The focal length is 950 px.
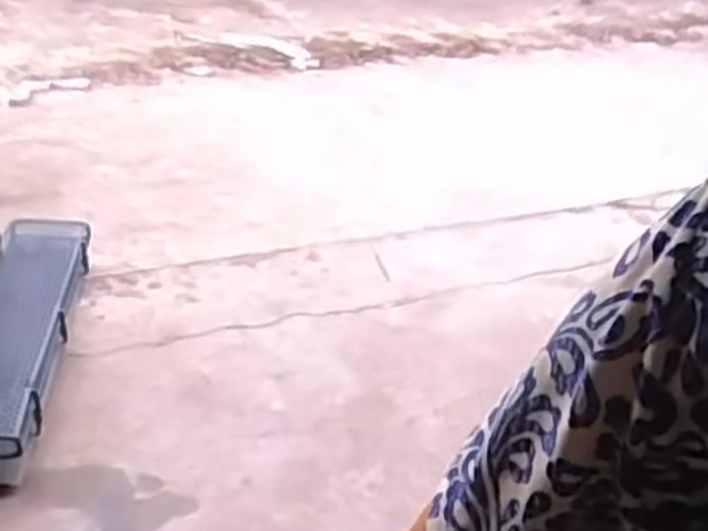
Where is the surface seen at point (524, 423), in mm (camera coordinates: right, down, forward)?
(55, 51, 311)

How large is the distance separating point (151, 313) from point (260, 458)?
435 millimetres

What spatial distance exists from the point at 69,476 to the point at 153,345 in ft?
1.18

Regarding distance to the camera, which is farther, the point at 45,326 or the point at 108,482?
the point at 45,326

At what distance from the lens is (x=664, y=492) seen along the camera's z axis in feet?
0.90

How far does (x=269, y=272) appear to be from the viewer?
1.93 meters

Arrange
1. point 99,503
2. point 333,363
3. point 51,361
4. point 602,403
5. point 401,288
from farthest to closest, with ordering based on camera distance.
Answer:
point 401,288 → point 333,363 → point 51,361 → point 99,503 → point 602,403

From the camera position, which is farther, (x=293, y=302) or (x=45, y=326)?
(x=293, y=302)

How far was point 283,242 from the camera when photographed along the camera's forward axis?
2021 mm

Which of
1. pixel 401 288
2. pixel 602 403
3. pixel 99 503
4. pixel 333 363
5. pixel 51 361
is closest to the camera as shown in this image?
pixel 602 403

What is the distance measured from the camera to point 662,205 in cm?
228.8

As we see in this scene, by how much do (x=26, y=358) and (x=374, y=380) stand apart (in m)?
0.60

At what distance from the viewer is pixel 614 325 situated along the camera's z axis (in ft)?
0.88

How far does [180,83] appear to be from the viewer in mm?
2888

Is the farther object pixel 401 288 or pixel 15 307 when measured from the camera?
pixel 401 288

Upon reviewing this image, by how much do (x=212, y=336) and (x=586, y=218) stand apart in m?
0.96

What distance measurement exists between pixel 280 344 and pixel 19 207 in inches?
33.96

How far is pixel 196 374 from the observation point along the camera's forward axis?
167.6cm

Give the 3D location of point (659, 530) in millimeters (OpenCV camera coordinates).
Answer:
(89, 77, 280)

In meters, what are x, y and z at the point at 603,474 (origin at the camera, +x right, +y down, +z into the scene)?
(0.075, 0.063, 0.290)

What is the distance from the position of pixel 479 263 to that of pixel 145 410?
2.660 ft

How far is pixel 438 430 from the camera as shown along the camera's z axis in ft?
4.99

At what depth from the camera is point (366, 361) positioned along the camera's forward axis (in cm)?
177.1
